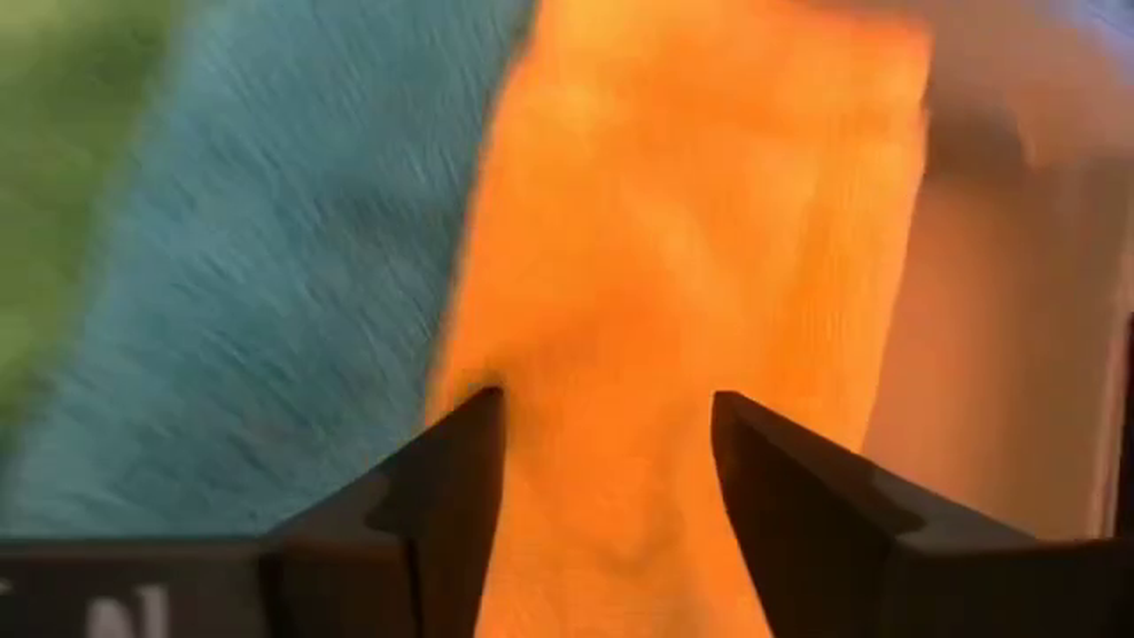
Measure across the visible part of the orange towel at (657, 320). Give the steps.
Physical size ≈ 8.0 cm
Endpoints: (459, 278), (879, 367)
Size in pixels = √((879 − 459)² + (367 − 278)²) = 429 px
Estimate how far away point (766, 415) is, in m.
0.089
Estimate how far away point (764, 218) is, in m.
0.109
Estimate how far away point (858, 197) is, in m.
0.109
